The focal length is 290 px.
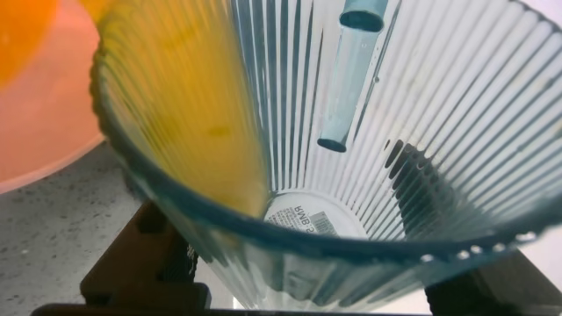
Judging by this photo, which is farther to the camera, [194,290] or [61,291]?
[61,291]

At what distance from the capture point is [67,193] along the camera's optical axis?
16.6cm

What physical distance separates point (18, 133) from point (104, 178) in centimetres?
11.7

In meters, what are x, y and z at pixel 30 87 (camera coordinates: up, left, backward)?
(0.025, 0.084, -0.096)

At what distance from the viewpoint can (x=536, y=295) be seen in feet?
0.21

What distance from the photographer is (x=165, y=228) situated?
0.264 feet

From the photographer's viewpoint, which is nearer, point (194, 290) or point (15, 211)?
point (194, 290)

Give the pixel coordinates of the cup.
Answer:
[369,132]

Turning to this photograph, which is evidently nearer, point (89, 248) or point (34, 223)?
point (34, 223)

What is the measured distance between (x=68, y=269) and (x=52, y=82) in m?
0.13

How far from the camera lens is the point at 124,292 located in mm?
61

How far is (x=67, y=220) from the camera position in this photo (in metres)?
0.17

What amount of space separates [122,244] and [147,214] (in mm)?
12

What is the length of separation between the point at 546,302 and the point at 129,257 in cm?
9.7

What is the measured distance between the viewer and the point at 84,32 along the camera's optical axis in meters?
0.11

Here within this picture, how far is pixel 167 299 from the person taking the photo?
0.06 meters

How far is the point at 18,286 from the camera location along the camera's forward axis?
0.483 feet

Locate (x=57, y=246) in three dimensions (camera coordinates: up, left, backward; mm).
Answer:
(-50, 130, -165)

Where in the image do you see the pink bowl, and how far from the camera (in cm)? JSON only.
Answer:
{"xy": [39, 114], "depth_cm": 9.2}
